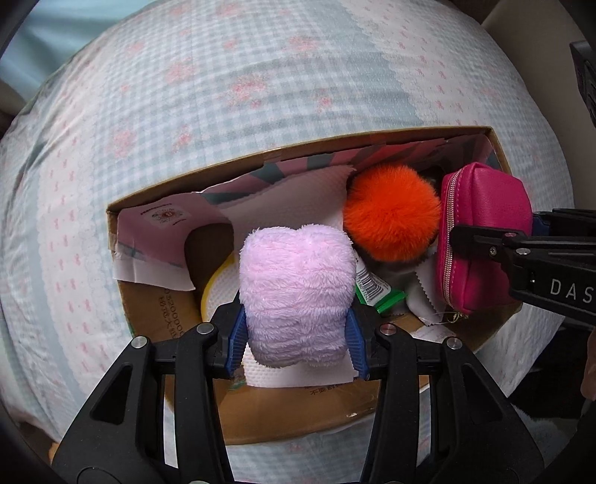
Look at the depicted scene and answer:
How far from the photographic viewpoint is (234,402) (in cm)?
14.2

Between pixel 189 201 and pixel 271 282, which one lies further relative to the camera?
pixel 189 201

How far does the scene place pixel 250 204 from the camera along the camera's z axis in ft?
0.529

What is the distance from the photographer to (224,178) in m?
0.127

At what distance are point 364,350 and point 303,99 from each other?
0.247 meters

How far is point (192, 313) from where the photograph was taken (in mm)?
171

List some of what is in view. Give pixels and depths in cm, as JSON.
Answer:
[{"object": "green barcoded packet", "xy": [373, 290], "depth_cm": 16.7}, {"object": "open cardboard box", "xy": [298, 421], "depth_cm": 11.1}, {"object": "orange pompom", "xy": [391, 212], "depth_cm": 14.0}, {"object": "pouch", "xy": [491, 200], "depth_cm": 10.5}, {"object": "fluffy pale pink plush", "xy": [296, 294], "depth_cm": 8.7}]

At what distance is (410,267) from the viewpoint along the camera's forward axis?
0.585 feet

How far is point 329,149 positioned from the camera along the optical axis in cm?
13.1

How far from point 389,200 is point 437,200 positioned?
1.54 inches

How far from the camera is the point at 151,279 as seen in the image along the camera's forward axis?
12.8 cm

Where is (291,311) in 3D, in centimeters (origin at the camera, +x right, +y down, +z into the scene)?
(-0.3, 3.3, 8.7)

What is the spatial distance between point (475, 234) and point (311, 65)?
0.856 feet

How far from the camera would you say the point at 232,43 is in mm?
234

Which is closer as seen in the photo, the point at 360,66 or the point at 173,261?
the point at 173,261

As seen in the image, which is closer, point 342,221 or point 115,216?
point 115,216

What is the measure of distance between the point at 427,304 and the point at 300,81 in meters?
0.272

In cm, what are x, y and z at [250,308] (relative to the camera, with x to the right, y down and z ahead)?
(-2.0, 3.4, 9.0)
